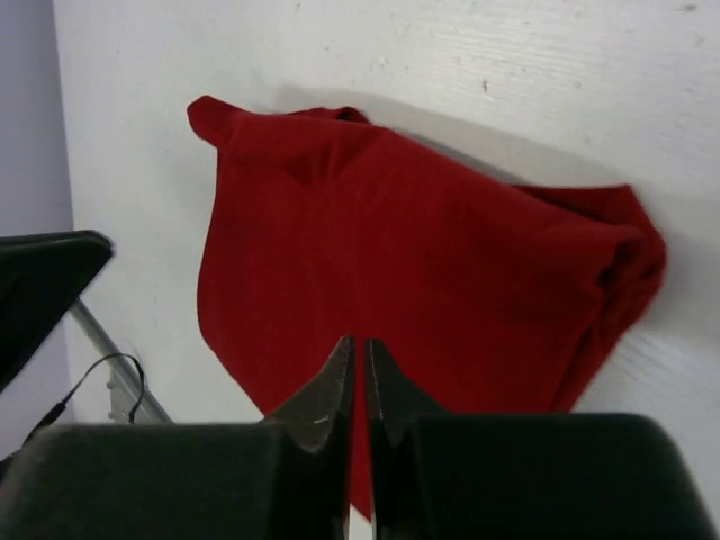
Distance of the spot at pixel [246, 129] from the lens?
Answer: ~23.2 centimeters
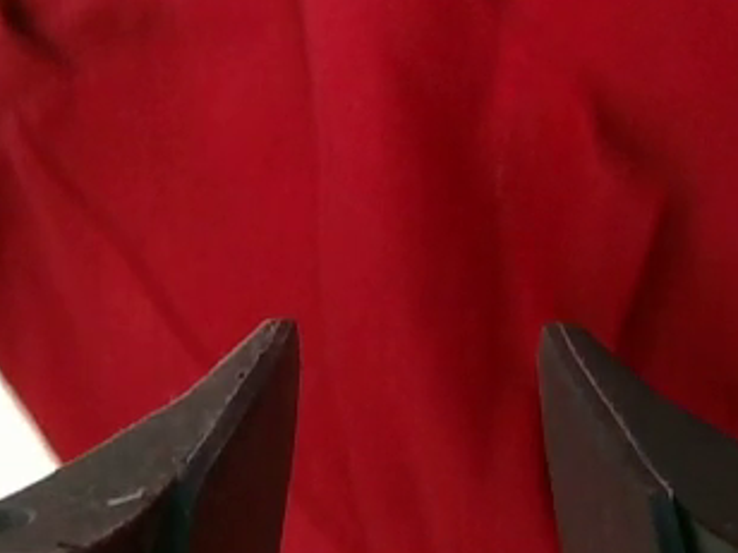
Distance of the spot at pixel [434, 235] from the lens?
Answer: ~20.1 centimeters
